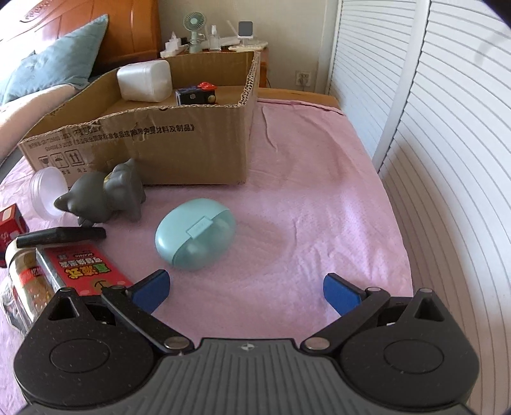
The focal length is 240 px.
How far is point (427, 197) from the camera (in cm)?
34.2
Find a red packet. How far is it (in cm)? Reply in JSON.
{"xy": [86, 267], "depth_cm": 13.2}
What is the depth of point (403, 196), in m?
0.426
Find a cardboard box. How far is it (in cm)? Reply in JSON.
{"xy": [179, 147], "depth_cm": 17.0}
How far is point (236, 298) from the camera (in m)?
0.145
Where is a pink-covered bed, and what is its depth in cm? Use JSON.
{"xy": [319, 192], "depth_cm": 20.4}
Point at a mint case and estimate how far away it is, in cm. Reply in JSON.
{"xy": [195, 233], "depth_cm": 15.2}
